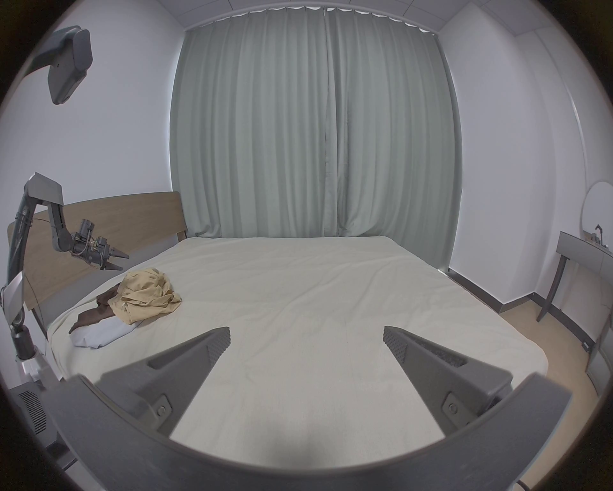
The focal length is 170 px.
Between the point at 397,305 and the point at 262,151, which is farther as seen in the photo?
the point at 262,151

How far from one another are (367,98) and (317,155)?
0.68 meters

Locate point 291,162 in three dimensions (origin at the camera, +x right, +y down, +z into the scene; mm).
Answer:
(-119, -696, 1291)

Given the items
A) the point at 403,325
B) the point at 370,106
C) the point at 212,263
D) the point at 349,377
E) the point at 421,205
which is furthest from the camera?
the point at 421,205

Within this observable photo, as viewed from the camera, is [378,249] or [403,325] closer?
[403,325]

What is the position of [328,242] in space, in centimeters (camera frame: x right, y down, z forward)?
(17.5, -2.5, 128.4)

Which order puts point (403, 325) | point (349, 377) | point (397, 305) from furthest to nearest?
point (397, 305), point (403, 325), point (349, 377)

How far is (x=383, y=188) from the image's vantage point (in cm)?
128.5

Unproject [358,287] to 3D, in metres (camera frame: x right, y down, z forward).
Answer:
(0.219, 0.173, 0.660)

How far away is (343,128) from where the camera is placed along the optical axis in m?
1.15

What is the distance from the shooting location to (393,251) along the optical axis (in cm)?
108.5

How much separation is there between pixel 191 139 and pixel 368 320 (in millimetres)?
1872

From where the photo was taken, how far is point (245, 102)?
1102 millimetres

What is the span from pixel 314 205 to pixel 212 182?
965 mm

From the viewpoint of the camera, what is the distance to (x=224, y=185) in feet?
4.44

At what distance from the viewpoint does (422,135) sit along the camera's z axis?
1109 mm

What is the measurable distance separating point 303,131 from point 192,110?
3.571 ft

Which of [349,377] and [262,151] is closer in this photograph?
[349,377]

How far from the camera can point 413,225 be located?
137.6cm

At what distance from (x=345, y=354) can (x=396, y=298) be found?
0.33 meters

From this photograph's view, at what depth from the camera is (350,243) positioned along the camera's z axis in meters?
1.25

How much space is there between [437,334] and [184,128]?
7.096ft

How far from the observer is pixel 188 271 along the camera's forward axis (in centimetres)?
79.6
